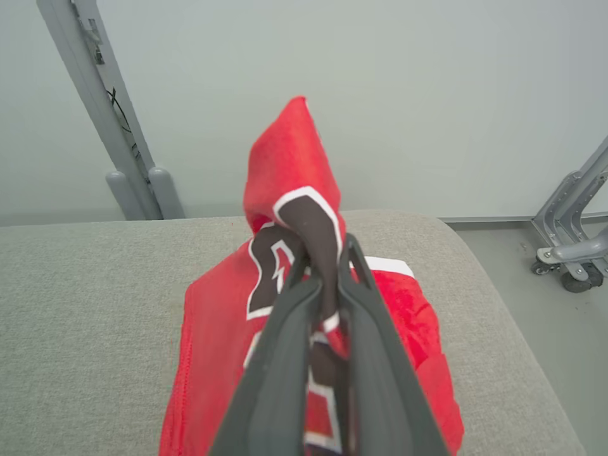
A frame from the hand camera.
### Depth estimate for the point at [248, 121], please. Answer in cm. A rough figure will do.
57

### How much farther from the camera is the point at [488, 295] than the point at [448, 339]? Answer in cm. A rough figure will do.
4

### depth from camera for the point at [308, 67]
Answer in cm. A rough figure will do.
51

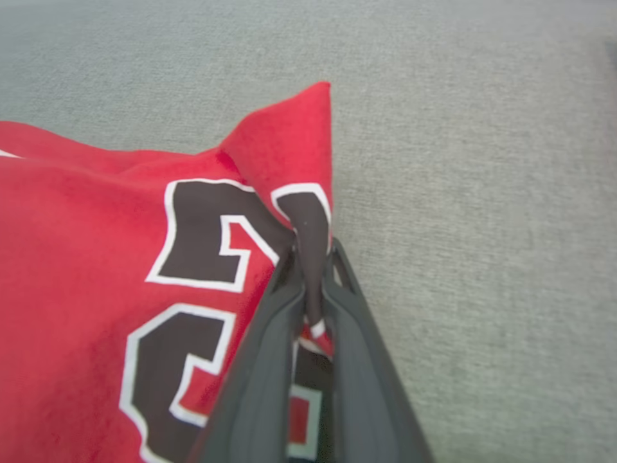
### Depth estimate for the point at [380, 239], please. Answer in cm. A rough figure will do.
13

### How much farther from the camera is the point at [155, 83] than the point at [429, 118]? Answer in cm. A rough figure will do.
4

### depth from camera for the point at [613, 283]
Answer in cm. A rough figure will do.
11

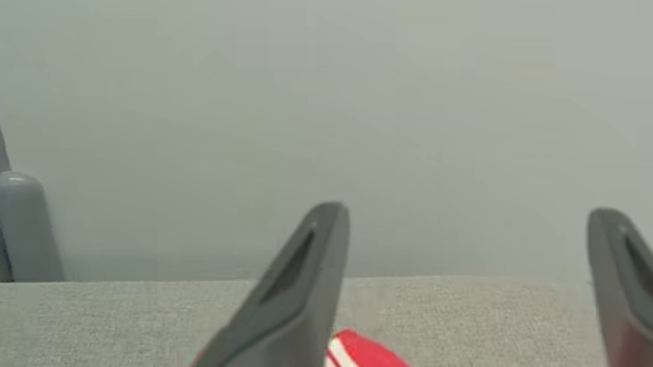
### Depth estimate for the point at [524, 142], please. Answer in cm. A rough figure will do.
62

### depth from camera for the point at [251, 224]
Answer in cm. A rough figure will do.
67

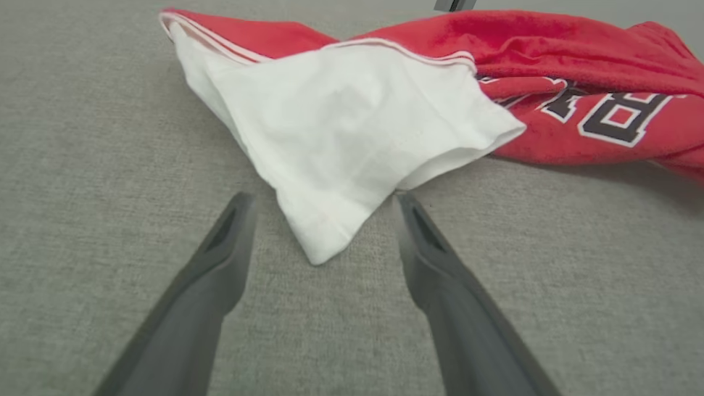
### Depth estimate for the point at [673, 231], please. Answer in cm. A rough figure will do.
18

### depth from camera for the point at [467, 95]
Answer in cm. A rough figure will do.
17

